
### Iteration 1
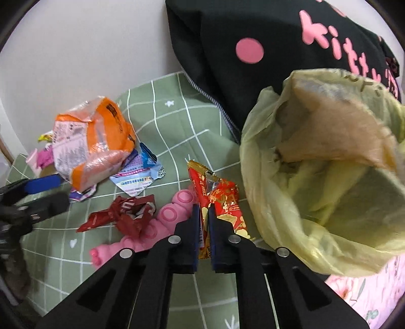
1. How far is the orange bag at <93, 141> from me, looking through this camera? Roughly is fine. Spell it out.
One hundred seventy-nine millimetres
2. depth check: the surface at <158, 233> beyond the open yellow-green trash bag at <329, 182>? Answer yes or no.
Yes
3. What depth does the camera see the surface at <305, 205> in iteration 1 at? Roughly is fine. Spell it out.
Ninety millimetres

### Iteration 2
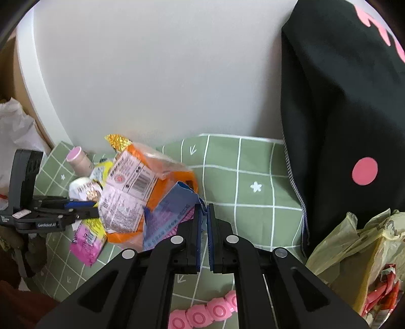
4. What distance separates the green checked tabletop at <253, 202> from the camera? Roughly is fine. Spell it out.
One hundred seventy-six millimetres
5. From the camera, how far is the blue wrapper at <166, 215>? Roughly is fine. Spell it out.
One hundred twenty-six millimetres
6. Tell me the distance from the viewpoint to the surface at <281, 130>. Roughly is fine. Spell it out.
Two hundred twenty-one millimetres

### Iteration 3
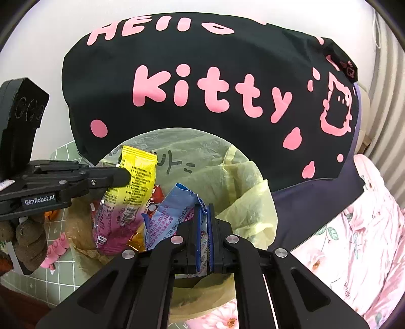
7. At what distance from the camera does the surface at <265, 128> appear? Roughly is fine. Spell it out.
Two hundred seventy millimetres
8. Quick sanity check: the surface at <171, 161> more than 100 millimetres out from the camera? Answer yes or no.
Yes
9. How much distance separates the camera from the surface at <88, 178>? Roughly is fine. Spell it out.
One hundred eight millimetres

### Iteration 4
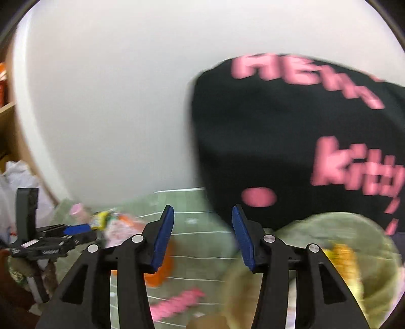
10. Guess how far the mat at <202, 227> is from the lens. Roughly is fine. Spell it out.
Two hundred sixty-nine millimetres
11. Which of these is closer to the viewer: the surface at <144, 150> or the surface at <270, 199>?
The surface at <270, 199>
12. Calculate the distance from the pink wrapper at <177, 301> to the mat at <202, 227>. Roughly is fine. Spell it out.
One hundred forty-three millimetres
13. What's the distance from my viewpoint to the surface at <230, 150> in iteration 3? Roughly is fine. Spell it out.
One hundred fifty-nine millimetres
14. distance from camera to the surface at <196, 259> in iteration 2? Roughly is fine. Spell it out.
Sixty-eight millimetres
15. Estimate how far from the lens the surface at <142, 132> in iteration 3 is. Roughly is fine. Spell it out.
Two hundred twenty-six millimetres
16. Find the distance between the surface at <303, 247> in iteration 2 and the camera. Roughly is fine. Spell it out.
One hundred fifty-three millimetres
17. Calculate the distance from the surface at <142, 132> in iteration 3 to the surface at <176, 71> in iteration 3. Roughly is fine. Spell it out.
One hundred six millimetres
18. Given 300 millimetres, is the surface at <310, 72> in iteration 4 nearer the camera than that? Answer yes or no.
Yes
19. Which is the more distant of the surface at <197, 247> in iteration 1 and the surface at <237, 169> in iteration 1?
The surface at <237, 169> in iteration 1
